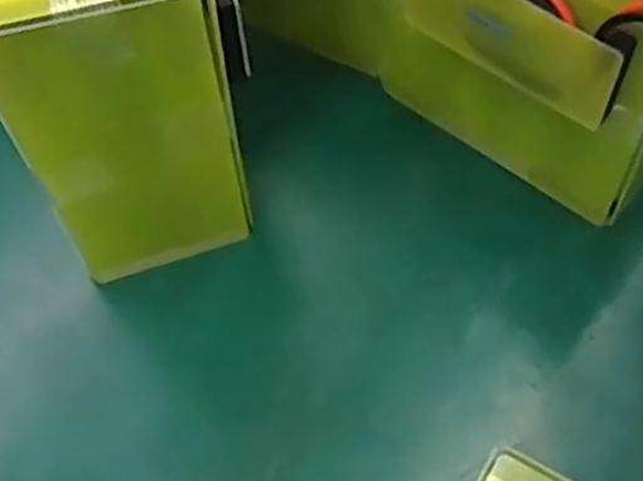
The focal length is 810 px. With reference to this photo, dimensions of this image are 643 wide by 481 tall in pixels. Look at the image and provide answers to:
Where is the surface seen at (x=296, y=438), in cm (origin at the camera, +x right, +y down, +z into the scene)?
(-0.8, 7.8, 32.9)

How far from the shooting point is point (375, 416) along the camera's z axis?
0.33 meters

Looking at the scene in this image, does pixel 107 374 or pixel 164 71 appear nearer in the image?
pixel 164 71

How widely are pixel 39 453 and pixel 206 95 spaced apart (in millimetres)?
155

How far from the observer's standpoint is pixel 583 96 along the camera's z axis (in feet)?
0.97

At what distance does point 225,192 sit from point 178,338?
0.07 metres

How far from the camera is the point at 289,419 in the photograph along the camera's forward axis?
13.14 inches

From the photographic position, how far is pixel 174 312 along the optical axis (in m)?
0.37

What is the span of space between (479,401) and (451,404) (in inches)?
0.45

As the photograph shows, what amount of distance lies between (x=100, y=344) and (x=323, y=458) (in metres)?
0.11

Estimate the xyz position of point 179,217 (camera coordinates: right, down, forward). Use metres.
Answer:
(-0.056, -0.010, 0.347)

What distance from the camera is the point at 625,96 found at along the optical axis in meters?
0.30

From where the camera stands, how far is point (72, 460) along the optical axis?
335 millimetres

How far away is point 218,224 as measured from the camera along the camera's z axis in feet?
1.19

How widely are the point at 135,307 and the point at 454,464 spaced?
153mm

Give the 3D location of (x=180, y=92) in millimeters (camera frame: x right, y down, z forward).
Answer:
(-47, -51, 287)

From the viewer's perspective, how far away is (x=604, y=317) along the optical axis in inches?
13.59

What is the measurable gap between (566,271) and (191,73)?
0.611 ft

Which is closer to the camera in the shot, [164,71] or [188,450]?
[164,71]

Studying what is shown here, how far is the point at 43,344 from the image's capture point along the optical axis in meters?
0.36
